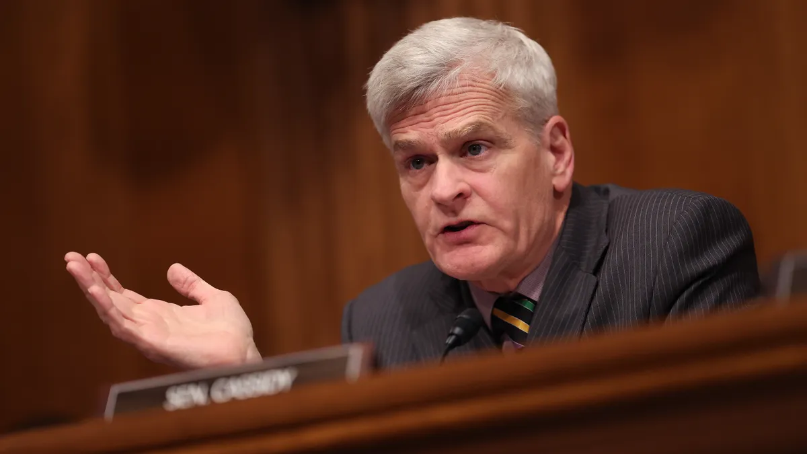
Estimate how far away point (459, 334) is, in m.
3.467
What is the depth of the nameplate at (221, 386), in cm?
322.9
